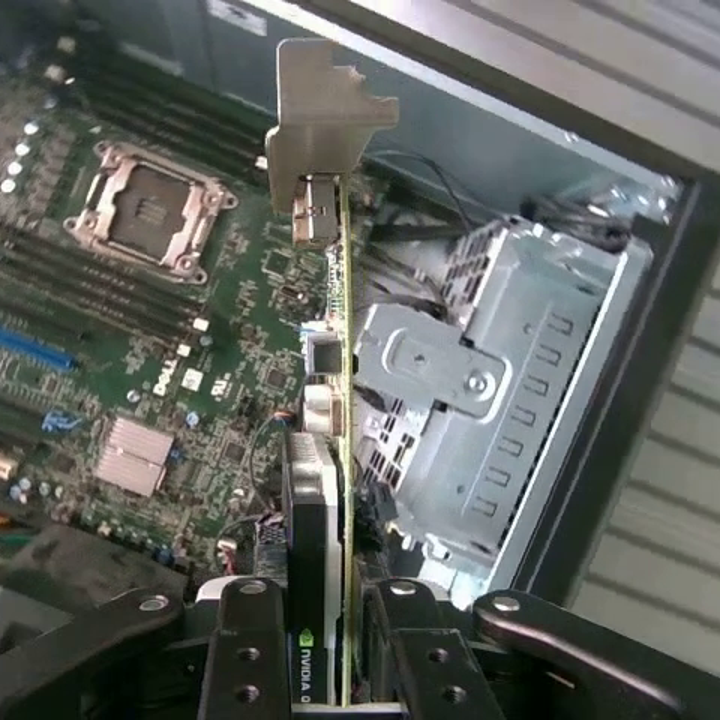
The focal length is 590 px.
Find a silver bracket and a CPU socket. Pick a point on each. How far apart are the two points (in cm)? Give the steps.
Silver bracket: at (329, 119), depth ≈ 12.8 cm
CPU socket: at (152, 209), depth ≈ 40.0 cm
Gap across the image ≈ 11.5 cm
Depth gap = 40.0 - 12.8 = 27.2 cm
Distance = sqrt(gap across the image^2 + depth gap^2) = sqrt(11.5^2 + 27.2^2) = 29.5 cm
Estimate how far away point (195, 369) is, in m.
0.41
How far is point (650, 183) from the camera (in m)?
0.27
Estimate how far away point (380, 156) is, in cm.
39.2
